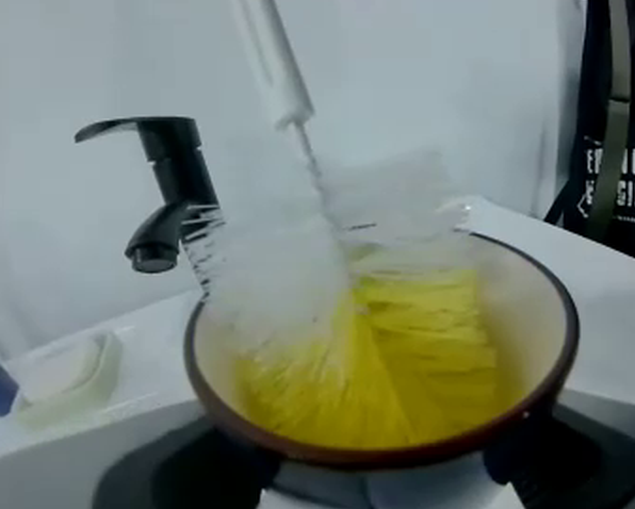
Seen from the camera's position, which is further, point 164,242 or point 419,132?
point 419,132

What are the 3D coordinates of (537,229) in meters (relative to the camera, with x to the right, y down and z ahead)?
(0.256, -0.029, 0.270)

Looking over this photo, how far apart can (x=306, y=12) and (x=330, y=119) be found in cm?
12.4

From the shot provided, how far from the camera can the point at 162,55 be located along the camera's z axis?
246 millimetres

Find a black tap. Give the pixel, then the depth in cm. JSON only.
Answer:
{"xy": [170, 191], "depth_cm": 20.6}

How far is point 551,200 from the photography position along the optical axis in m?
0.404

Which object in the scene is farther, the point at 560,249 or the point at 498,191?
the point at 498,191

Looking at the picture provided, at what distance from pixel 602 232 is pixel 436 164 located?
288 millimetres

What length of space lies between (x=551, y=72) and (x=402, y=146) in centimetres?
30.8

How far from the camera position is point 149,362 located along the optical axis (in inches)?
9.78

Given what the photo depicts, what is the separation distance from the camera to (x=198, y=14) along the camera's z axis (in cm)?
23.6

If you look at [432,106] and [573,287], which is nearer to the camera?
[573,287]

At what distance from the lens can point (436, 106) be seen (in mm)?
321

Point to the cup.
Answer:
(530, 302)

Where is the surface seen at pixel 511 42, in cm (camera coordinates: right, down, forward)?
(27.3, -31.9, 29.5)

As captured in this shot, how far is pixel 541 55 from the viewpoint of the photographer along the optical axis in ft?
0.989

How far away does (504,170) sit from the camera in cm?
38.2

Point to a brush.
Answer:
[332,321]

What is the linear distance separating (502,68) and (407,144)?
199 millimetres

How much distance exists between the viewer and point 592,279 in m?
0.180
